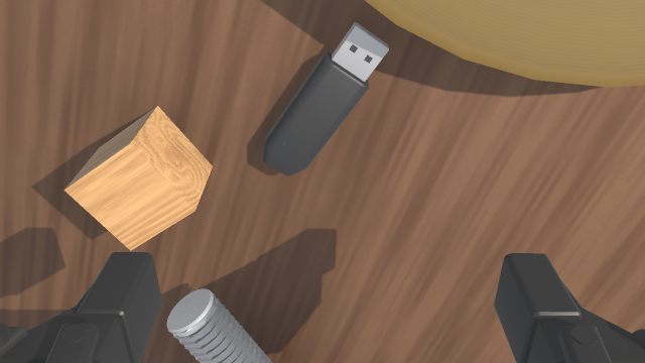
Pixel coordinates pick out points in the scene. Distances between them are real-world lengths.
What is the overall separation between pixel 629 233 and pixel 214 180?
15.0 cm

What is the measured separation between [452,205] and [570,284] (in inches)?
2.46

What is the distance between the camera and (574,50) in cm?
13.4

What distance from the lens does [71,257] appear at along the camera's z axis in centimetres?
19.8

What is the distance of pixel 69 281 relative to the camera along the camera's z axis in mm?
204

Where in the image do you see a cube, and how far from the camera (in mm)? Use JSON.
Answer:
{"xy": [142, 179], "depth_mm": 149}

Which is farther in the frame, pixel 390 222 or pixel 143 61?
pixel 390 222

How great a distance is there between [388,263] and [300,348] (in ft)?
0.19

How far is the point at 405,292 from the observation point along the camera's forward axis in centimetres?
20.5

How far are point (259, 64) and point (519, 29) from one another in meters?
0.07

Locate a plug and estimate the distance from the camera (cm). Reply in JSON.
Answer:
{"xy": [324, 102], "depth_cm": 15.4}

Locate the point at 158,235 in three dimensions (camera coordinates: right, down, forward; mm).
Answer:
(-60, 20, 192)

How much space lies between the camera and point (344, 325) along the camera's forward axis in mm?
215

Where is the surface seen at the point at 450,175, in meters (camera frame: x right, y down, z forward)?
(0.044, -0.002, 0.178)

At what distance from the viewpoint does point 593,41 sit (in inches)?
5.28

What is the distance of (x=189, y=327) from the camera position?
17.7cm

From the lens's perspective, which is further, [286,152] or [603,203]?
[603,203]

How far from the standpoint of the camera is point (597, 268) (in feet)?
0.65

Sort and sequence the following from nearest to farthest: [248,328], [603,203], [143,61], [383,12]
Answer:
[383,12], [143,61], [603,203], [248,328]
